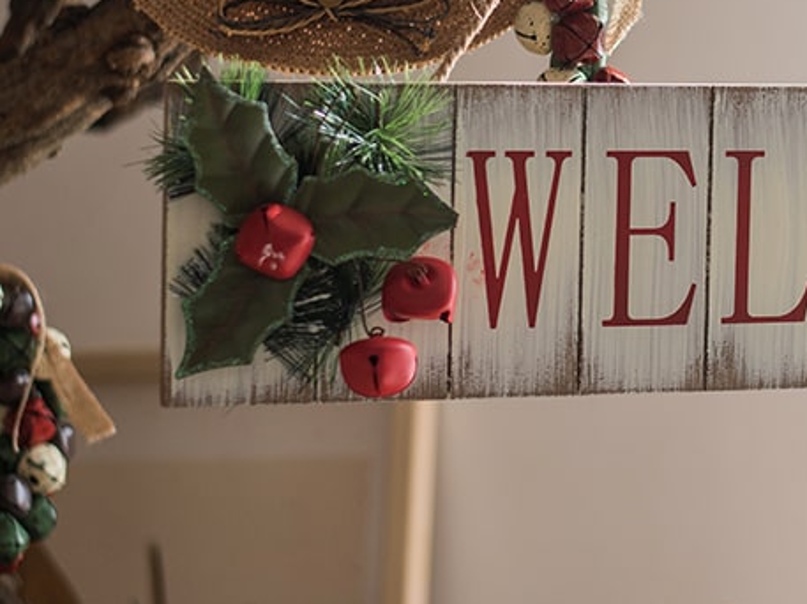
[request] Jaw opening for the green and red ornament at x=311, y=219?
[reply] Around 94mm, I'd say.
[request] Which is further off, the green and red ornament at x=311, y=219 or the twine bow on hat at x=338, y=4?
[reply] The twine bow on hat, by depth.
